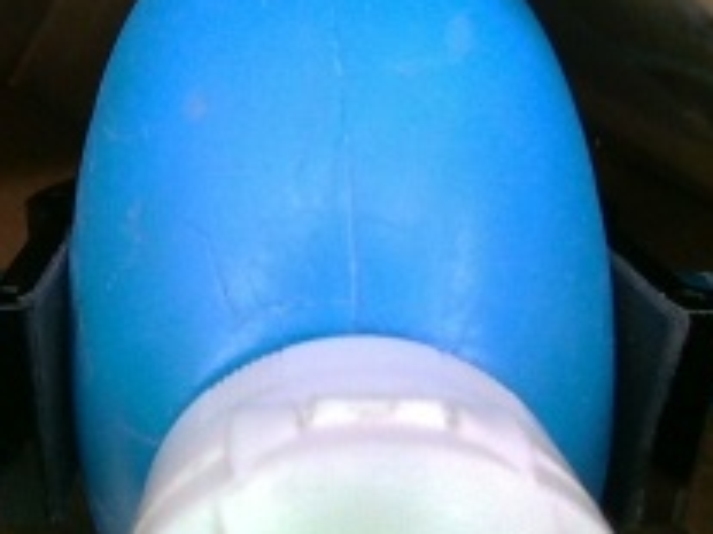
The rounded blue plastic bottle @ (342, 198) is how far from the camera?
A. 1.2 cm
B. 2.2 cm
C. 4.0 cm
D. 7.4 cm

D. 7.4 cm

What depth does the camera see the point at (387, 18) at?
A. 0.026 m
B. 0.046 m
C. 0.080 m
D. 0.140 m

C. 0.080 m

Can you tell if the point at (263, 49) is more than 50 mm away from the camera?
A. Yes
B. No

A. Yes

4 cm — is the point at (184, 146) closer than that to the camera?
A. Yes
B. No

B. No

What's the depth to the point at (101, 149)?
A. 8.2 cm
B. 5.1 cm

A. 8.2 cm

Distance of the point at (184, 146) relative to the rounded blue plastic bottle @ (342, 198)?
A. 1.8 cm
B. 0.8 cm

A. 1.8 cm

